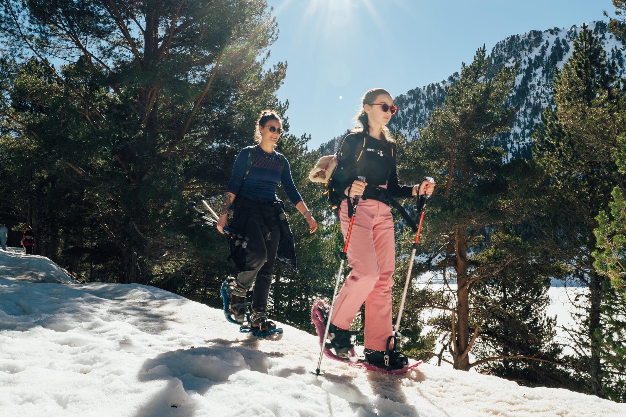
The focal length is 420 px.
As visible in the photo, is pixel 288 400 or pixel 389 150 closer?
pixel 288 400

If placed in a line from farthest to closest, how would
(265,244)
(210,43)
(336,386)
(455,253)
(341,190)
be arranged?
(455,253)
(210,43)
(265,244)
(341,190)
(336,386)

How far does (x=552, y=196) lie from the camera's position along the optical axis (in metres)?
12.2

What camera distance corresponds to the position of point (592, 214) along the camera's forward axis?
11.6 metres

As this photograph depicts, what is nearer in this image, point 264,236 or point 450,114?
point 264,236

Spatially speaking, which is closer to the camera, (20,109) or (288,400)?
(288,400)

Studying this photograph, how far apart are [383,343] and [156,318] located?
117 inches

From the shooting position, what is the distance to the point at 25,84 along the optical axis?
11699 millimetres

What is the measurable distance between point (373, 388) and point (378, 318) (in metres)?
0.67

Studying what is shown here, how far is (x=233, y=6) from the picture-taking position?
38.1ft

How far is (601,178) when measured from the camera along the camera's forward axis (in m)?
12.3

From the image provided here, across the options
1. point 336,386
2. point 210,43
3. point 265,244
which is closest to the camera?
point 336,386

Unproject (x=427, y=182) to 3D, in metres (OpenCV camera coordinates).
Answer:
(1.02, -0.23, 3.61)

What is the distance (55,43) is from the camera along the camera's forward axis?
11.9m

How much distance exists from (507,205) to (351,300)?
10481 millimetres

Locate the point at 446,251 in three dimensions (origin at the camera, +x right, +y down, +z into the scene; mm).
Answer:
(4687, 1492, 14096)

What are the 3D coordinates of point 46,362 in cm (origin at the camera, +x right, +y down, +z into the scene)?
(-177, 104, 296)

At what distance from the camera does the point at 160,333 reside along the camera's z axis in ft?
14.9

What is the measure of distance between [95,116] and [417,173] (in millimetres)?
9537

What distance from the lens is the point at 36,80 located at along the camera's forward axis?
1200 cm

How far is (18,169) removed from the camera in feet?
37.6

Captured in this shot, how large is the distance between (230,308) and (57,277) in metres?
6.00

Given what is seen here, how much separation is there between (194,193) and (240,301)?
27.1 feet
